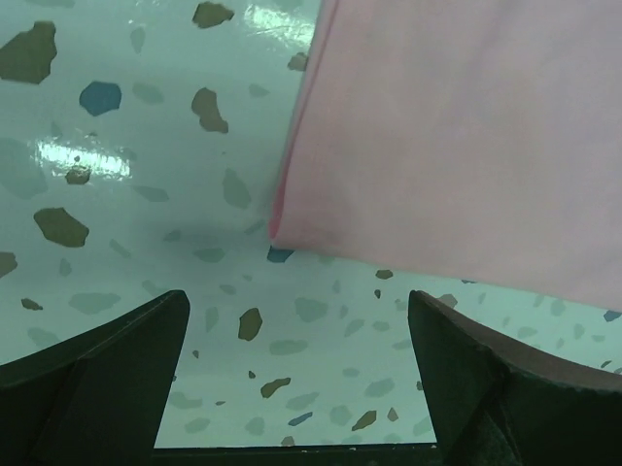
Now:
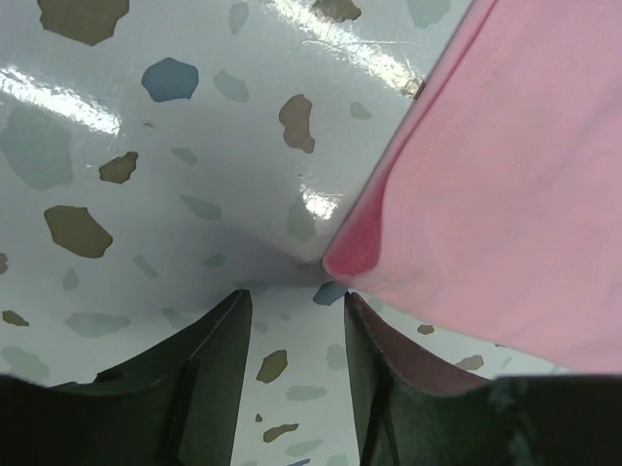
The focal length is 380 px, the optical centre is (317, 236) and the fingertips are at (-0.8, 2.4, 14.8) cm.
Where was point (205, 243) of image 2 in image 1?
[161, 222]
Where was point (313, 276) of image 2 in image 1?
[261, 237]
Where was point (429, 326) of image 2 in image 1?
[386, 271]
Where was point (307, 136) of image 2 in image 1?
[220, 120]
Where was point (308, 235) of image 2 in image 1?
[246, 202]
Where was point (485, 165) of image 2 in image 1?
[386, 115]
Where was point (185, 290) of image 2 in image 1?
[155, 264]
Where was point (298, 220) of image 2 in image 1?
[233, 191]
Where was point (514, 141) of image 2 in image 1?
[407, 88]
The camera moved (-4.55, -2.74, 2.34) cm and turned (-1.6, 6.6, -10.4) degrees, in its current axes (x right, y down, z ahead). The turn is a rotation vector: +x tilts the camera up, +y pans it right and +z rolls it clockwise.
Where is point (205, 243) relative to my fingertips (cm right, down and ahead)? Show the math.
In image 1: (161, 222)
Lens distortion: small
Without the rotation = (161, 222) rotated by (1.6, -6.6, 10.4) degrees = (113, 177)
Shift in x = 113 - 205 = -92 px
Pixels from centre = 113 - 317 = -204 px
Depth = (focal length * move right - pixels from centre * move ahead) / shift = (380 * (-4.55) - (-204) * 2.34) / (-92) = (-1729 - (-477.36)) / (-92) = -1251.64 / (-92) = 13.6 cm
Right of the camera = (x - centre x) * depth / focal length = (205 - 317) * 13.6 / 380 = -4.0 cm
Down from the camera = (y - centre y) * depth / focal length = (243 - 236) * 13.6 / 380 = 0.3 cm
From the fingertips = (right, down, depth) - fingertips = (-4.0, 0.3, 13.6) - (-0.8, 2.4, 14.8) = (-3.2, -2.1, -1.2) cm
Between the fingers? no
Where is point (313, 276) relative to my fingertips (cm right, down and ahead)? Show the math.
In image 1: (261, 237)
Lens distortion: small
Without the rotation = (261, 237) rotated by (1.6, -6.6, 10.4) degrees = (217, 212)
Shift in x = 217 - 313 = -96 px
Pixels from centre = 217 - 317 = -100 px
Depth = (focal length * move right - pixels from centre * move ahead) / shift = (380 * (-4.55) - (-100) * 2.34) / (-96) = (-1729 - (-234)) / (-96) = -1495 / (-96) = 15.6 cm
Right of the camera = (x - centre x) * depth / focal length = (313 - 317) * 15.6 / 380 = -0.2 cm
Down from the camera = (y - centre y) * depth / focal length = (276 - 236) * 15.6 / 380 = 1.6 cm
From the fingertips = (right, down, depth) - fingertips = (-0.2, 1.6, 15.6) - (-0.8, 2.4, 14.8) = (0.6, -0.8, 0.8) cm
Between the fingers? maybe
